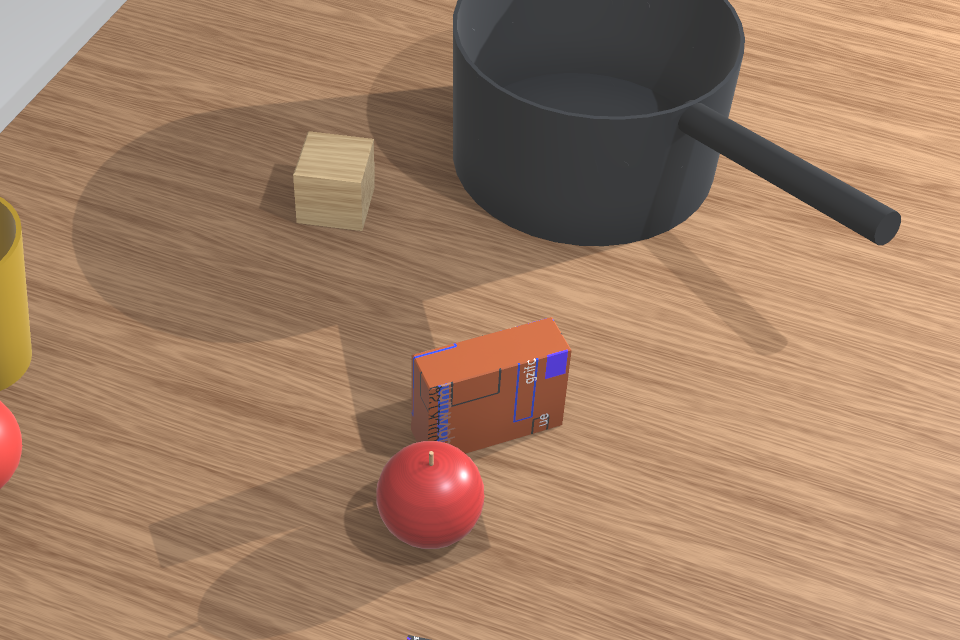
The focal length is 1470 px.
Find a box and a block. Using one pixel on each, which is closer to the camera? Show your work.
Box: pixel (491, 387), depth ≈ 85.9 cm
Block: pixel (334, 181), depth ≈ 99.5 cm
Depths: 85.9 < 99.5
Closer: box
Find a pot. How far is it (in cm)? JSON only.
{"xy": [615, 156], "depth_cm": 96.3}
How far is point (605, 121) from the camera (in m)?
0.94
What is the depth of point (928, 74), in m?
1.18
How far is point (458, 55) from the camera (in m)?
0.99
